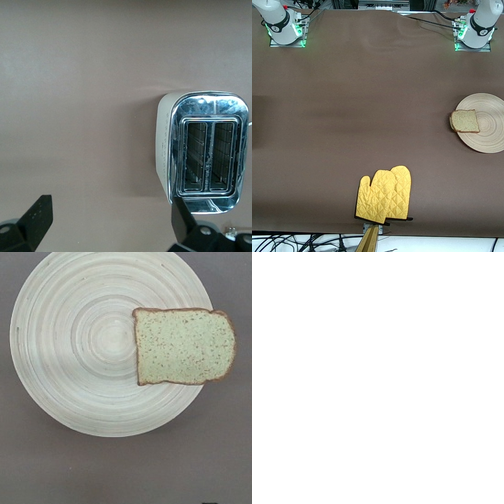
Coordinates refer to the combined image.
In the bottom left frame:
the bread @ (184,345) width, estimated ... 14.1 cm.
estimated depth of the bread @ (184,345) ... 50.5 cm.
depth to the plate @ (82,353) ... 54.8 cm.
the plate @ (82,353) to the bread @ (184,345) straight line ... 15.7 cm.
